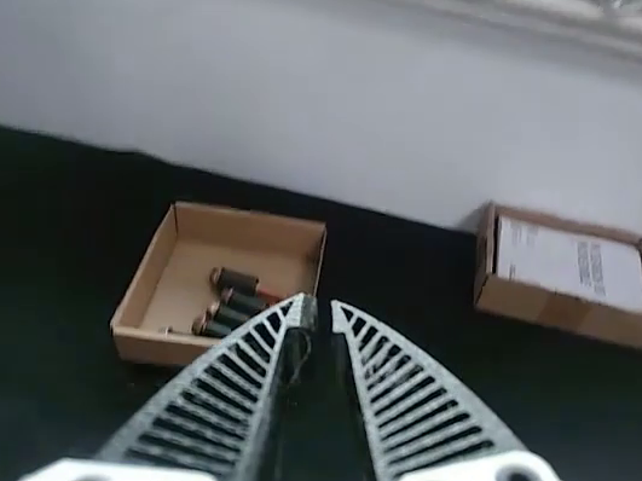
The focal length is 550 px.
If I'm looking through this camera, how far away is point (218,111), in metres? 0.592 m
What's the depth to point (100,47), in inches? 22.4 in
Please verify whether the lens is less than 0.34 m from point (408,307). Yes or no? No
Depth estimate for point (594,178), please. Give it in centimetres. 54.4 cm
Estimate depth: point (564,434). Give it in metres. 0.436 m
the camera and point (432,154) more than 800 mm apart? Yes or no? No
